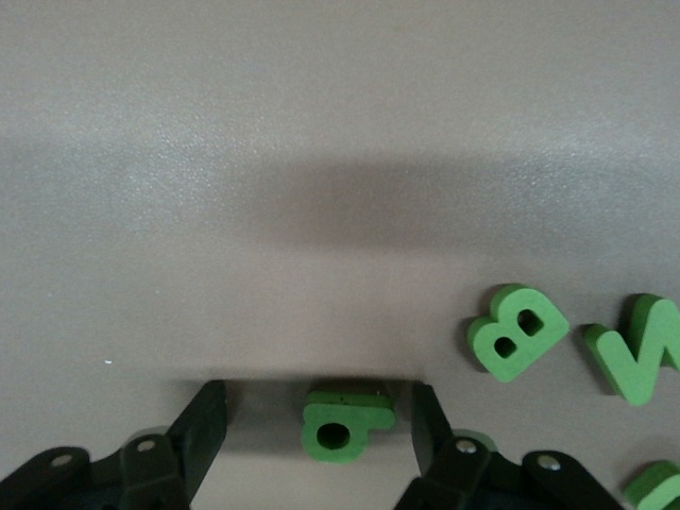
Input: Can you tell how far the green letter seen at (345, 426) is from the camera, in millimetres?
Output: around 151mm
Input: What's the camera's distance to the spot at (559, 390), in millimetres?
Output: around 153mm
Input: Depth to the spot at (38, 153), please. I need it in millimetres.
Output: around 135mm
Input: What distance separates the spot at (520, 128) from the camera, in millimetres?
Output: around 136mm
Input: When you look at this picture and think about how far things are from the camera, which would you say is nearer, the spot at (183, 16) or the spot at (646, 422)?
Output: the spot at (183, 16)
